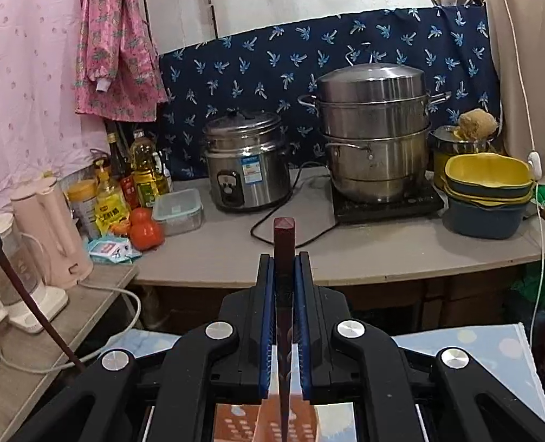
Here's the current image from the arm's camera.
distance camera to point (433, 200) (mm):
777
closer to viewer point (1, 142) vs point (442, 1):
point (1, 142)
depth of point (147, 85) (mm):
1041
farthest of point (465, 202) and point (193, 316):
point (193, 316)
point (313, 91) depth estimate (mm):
1047
